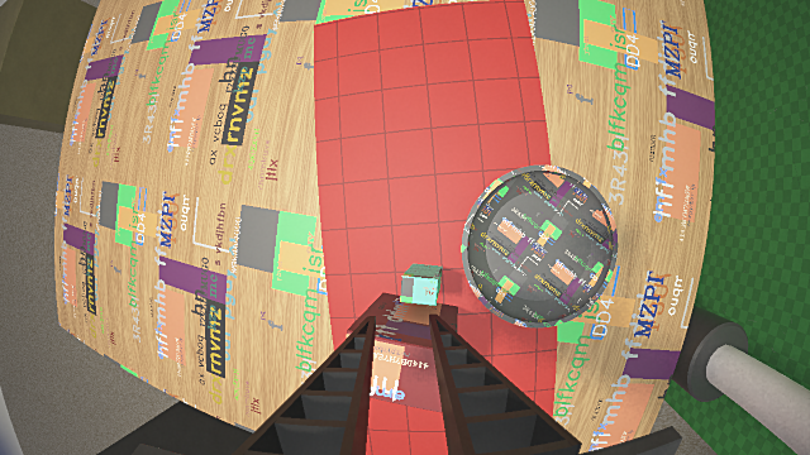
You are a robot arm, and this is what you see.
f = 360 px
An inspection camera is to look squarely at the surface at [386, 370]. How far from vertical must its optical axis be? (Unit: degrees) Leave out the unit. 0
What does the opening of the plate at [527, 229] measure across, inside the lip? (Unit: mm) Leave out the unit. 126
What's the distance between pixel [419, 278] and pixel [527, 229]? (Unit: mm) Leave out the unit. 108
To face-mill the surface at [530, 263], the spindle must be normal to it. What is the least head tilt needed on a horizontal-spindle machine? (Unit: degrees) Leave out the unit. 90
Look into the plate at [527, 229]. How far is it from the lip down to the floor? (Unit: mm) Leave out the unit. 14
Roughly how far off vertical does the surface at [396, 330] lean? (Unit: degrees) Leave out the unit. 0
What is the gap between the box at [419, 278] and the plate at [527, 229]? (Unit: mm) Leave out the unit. 18
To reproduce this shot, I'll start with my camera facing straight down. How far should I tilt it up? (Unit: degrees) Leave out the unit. 9
